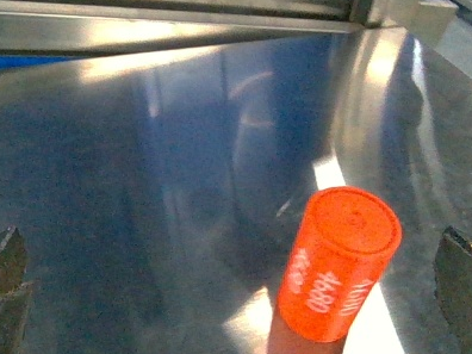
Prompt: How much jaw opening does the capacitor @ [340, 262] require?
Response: Looks like 4.4cm.

